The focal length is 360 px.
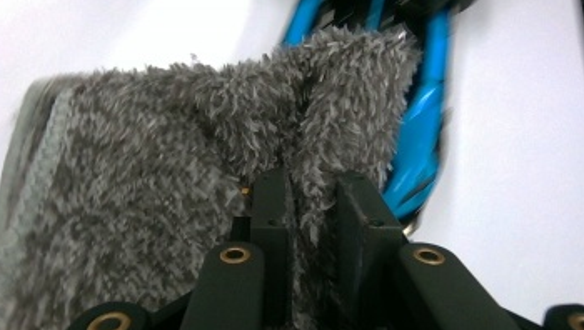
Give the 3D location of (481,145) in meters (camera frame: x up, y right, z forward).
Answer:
(0.008, 0.077, 0.151)

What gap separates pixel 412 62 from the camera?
11.4cm

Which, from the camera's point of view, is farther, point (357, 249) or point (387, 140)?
point (387, 140)

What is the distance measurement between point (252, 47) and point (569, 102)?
0.142 m

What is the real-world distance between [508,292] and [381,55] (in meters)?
0.092

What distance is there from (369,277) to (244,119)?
0.188 ft

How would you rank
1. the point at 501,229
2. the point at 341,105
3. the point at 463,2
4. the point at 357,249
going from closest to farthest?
the point at 357,249 < the point at 341,105 < the point at 501,229 < the point at 463,2

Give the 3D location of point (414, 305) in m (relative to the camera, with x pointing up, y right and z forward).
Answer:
(-0.024, 0.021, 0.061)

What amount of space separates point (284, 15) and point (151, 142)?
0.102 meters

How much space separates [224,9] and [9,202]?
12.6 centimetres

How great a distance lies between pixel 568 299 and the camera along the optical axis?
0.126m

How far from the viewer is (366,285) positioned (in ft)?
0.247

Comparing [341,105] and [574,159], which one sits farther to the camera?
[574,159]

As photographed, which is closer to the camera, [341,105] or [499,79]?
[341,105]

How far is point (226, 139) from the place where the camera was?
0.108 metres

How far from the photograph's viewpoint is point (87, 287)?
0.306 ft

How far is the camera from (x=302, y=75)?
0.354ft

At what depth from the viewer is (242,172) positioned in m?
0.106

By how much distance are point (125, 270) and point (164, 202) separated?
0.021 m

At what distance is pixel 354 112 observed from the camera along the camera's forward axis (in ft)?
0.325

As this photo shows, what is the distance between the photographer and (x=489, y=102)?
0.526ft

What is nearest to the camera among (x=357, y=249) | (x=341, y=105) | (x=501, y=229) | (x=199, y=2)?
(x=357, y=249)

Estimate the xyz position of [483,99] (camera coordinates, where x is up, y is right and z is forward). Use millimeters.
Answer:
(29, 83, 161)
